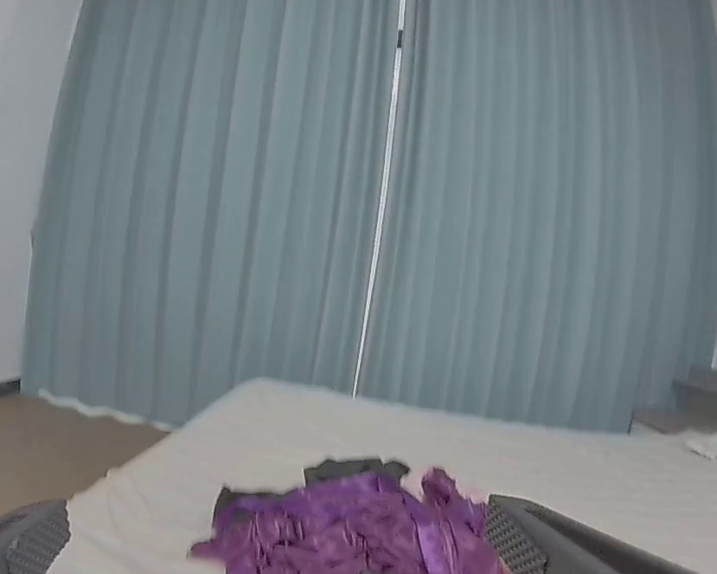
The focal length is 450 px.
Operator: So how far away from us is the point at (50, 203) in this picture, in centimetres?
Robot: Maybe 184.4 centimetres.
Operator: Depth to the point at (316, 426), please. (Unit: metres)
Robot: Roughly 1.168 metres.
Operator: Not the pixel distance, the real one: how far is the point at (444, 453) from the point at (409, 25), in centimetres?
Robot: ~173.5 centimetres
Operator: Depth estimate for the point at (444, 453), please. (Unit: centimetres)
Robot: Around 111.9 centimetres.
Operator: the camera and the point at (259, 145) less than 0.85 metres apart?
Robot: No
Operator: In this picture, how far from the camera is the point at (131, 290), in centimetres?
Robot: I'd say 184.6 centimetres.
